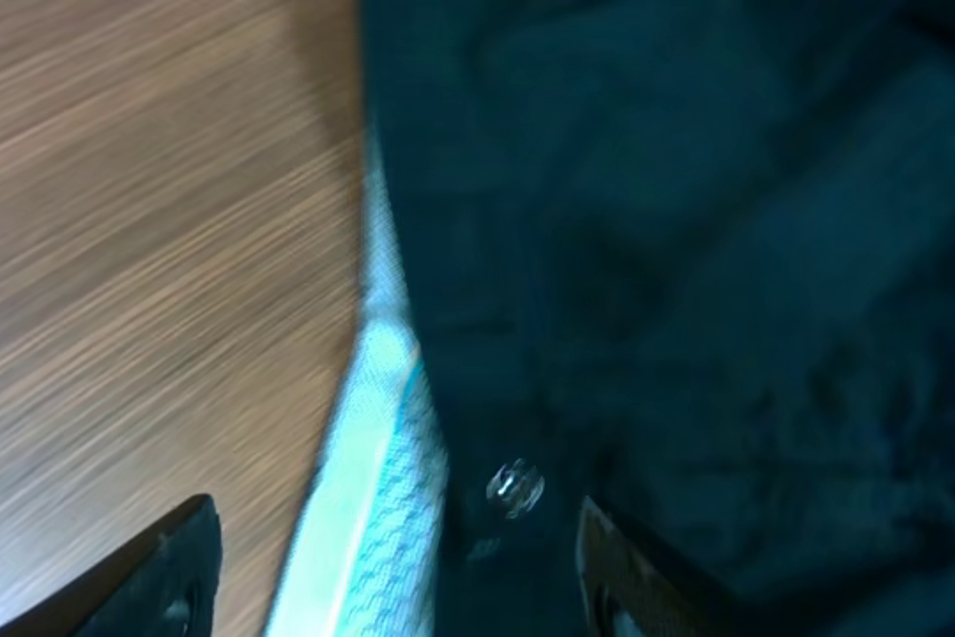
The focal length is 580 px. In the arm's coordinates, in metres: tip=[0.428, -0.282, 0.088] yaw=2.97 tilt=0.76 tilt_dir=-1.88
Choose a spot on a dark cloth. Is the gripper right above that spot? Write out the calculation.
Dark cloth: at (676, 165)
Where the gripper would land: (361, 509)
Error right in the image ~ 0.128 m
Error up in the image ~ 0.138 m
Image right, in the arm's axes = (cos(yaw), sin(yaw)) = (cos(2.97), sin(2.97)) = (-0.985, 0.171)
Image up, in the arm's axes = (-sin(yaw), cos(yaw)) = (-0.171, -0.985)
Move = error right * image right + error up * image up = 0.128 * (-0.985, 0.171) + 0.138 * (-0.171, -0.985) = (-0.150, -0.114) m
Goal = tip + move = (0.428, -0.282) + (-0.150, -0.114) = (0.278, -0.396) m
Length of the move = sqrt((-0.150)**2 + (-0.114)**2) = 0.188 m
Lined up (within 0.02 m)? 0.188 >= 0.02, so no
